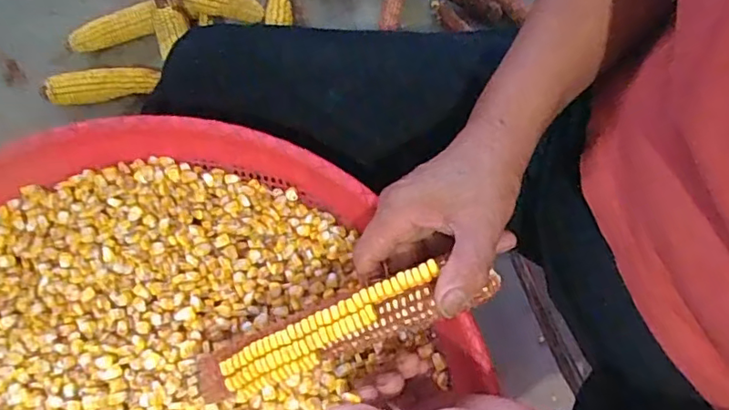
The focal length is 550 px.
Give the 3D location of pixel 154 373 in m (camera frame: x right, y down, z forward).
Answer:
(-0.150, 0.120, 0.392)

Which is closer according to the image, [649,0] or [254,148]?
[649,0]

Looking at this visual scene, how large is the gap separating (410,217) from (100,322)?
0.805 ft

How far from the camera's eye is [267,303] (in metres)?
0.41

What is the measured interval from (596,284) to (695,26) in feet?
0.66

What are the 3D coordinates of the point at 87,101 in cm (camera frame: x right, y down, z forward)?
(-43.7, -16.3, 86.4)

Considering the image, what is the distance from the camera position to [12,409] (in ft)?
1.27

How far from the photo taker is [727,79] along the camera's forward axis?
232 mm

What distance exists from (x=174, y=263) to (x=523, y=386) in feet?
1.84

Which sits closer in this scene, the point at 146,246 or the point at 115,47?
the point at 146,246

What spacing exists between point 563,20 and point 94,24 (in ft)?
2.59

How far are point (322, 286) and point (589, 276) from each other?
19.5cm

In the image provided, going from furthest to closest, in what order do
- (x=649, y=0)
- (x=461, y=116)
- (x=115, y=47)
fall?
(x=115, y=47), (x=461, y=116), (x=649, y=0)

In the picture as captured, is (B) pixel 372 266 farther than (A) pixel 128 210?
No

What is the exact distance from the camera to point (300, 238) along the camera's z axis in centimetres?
41.8

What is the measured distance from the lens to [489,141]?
343 mm

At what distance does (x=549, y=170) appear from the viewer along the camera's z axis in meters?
0.41

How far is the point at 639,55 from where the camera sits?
36.0cm

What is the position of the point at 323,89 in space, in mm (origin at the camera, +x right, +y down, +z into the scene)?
(-34, -95, 451)

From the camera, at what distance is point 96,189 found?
0.42m

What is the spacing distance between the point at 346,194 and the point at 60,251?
0.22 m

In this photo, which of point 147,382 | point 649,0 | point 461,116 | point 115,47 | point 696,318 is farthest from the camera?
point 115,47

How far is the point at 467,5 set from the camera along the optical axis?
92.4 centimetres
